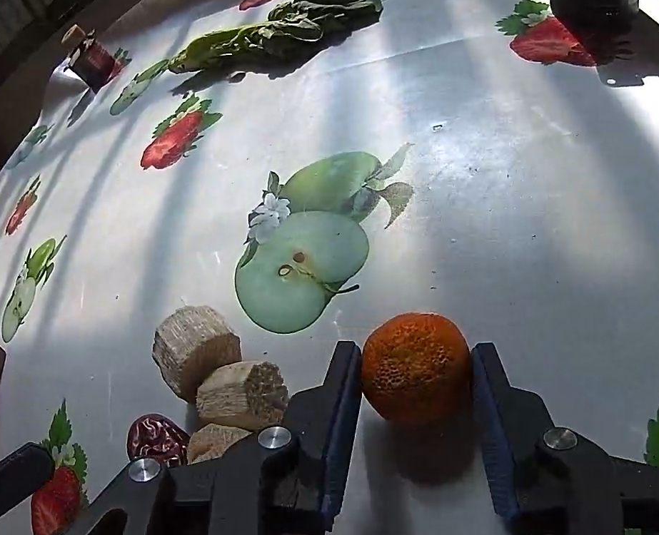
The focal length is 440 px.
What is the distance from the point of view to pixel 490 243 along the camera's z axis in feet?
0.480

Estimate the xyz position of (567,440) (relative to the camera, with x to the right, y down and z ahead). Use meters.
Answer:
(0.044, 0.034, 0.070)

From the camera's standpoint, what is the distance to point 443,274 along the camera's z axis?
0.148 meters

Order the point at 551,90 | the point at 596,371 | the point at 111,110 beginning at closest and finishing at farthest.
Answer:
the point at 596,371 < the point at 551,90 < the point at 111,110

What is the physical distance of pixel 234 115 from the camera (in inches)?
10.78

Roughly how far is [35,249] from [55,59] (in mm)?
1388

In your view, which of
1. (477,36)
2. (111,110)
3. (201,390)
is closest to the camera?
(201,390)

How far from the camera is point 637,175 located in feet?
0.432

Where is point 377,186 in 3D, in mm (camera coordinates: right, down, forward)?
(20, -35, 184)

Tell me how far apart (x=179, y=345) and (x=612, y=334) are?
139 mm

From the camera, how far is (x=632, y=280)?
11.5 cm

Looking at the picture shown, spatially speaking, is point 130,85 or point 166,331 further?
point 130,85

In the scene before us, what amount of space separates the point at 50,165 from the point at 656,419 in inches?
22.36

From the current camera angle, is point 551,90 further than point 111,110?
No

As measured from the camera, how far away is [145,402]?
0.175 meters

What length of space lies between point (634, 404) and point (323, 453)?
87mm

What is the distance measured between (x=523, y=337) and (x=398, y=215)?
0.071m

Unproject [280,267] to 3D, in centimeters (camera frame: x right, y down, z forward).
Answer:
(-2.0, 0.0, 18.2)

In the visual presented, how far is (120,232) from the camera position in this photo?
259 mm

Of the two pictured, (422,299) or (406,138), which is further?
(406,138)

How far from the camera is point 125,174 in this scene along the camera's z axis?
0.304 metres

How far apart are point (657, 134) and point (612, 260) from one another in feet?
0.222

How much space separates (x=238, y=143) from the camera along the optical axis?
25.2 cm
